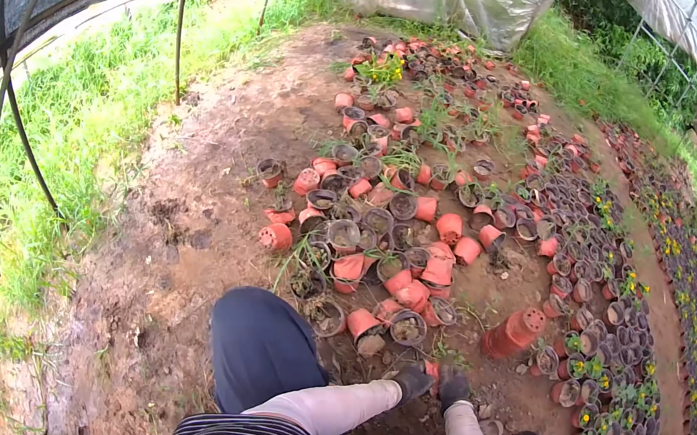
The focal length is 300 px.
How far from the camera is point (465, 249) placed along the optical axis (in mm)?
967

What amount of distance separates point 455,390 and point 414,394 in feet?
0.316

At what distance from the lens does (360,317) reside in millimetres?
784

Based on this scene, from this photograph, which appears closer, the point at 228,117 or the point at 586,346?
the point at 586,346

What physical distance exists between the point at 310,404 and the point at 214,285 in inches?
24.37

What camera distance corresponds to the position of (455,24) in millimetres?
2350

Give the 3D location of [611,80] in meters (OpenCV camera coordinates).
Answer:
(2.751, -1.437, 2.005)

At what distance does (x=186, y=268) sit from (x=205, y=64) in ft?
4.666

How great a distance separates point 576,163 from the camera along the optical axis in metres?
1.462

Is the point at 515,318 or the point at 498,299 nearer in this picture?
the point at 515,318

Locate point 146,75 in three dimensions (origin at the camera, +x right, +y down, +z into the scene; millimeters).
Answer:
(-1288, -859, 1416)

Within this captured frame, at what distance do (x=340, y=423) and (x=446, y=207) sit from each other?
91.7 centimetres

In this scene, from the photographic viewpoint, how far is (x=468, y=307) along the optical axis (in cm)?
87.4

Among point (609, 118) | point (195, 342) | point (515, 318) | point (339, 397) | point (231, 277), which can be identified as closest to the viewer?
point (339, 397)

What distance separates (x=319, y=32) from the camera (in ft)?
7.178

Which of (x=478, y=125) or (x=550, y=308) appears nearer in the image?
(x=550, y=308)

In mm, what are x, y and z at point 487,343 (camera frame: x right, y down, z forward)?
(413, 390, 787)

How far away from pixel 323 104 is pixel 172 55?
1272 millimetres

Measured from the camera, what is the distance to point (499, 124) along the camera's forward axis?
5.019 feet

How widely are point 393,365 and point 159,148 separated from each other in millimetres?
1358

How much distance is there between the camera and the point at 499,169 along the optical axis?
4.476 feet

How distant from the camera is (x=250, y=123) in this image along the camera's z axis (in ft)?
4.288

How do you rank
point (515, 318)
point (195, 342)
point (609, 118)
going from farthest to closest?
point (609, 118)
point (195, 342)
point (515, 318)
